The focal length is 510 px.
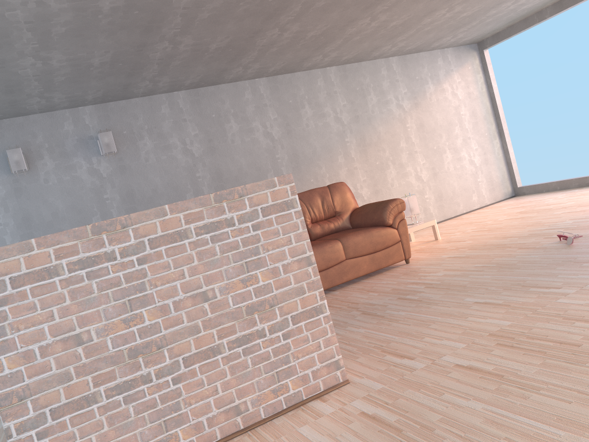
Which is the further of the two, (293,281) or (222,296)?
(293,281)

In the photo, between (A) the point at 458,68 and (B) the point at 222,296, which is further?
(A) the point at 458,68

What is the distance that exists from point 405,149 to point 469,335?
4.88m

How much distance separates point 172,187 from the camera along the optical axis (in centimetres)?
584

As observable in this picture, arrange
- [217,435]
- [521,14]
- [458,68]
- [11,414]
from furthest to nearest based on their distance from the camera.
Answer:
1. [458,68]
2. [521,14]
3. [217,435]
4. [11,414]

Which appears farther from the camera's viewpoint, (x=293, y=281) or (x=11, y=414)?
(x=293, y=281)

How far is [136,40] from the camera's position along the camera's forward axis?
4.06 m

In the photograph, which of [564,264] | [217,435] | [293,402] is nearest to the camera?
[217,435]

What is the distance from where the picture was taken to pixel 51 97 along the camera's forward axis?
16.1 feet

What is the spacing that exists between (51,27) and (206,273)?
232cm

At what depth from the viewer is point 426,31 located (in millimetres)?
6323

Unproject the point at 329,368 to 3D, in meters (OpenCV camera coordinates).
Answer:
(0.17, 0.71, 2.45)

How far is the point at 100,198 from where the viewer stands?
18.1 ft

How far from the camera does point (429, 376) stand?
231cm

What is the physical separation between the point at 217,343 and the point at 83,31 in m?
2.62

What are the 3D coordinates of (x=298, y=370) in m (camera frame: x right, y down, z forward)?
(0.02, 0.70, 2.38)

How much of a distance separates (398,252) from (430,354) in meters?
2.45

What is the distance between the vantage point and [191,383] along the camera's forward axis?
217 centimetres

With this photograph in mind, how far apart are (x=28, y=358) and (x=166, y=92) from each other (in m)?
4.42

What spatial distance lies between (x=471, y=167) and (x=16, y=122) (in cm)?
607

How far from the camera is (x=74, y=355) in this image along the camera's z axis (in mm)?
1992

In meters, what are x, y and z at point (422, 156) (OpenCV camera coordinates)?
(1.85, -0.93, 7.36)

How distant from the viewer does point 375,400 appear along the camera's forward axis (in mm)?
2211
